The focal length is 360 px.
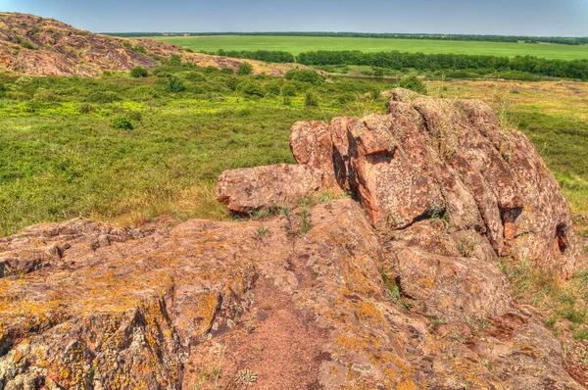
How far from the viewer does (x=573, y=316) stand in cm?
812

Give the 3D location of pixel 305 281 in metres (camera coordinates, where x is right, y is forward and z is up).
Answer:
(0.19, 5.95, -1.44)

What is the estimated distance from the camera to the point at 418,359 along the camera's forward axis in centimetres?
514

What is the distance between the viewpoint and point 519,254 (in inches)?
401

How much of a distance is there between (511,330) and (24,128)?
31.8 meters

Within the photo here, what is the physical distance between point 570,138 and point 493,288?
41384 millimetres

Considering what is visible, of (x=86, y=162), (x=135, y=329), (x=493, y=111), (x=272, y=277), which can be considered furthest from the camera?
(x=86, y=162)

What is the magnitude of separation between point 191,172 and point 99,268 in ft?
44.3

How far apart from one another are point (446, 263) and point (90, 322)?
6459mm

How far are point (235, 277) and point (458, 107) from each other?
31.1 ft

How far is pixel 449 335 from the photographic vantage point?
616 cm

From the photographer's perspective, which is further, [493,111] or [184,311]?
[493,111]

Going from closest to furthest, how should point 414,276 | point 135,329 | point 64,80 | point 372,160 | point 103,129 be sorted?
1. point 135,329
2. point 414,276
3. point 372,160
4. point 103,129
5. point 64,80

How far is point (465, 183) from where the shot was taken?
32.8ft

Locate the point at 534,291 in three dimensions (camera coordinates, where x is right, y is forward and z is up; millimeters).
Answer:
(6063, 9008, -2433)

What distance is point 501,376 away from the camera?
5227 mm

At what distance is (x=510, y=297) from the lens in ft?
25.5

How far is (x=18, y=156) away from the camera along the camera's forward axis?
1955 centimetres

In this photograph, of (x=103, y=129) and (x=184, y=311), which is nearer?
(x=184, y=311)

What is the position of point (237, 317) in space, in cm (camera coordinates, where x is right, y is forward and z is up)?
(-80, 504, -174)

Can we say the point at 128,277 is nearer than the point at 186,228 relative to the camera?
Yes

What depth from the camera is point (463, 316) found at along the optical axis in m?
6.71

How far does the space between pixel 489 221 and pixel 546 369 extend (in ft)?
17.2
